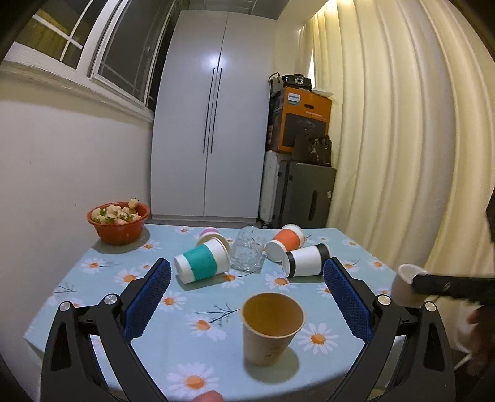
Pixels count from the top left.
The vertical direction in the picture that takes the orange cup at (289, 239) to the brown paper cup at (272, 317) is down.
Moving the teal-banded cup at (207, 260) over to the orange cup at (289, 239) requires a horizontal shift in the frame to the right.
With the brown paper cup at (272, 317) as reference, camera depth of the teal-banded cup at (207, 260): farther.
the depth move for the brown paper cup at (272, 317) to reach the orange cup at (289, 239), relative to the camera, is farther
